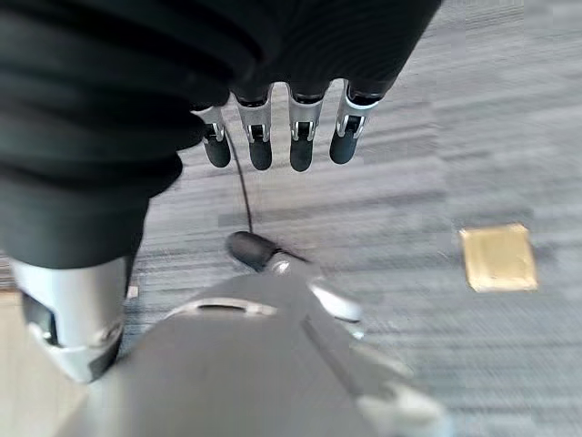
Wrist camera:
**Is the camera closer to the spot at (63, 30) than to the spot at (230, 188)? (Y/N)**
Y

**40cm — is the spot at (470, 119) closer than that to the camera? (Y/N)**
N

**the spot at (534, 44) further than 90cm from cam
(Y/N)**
N

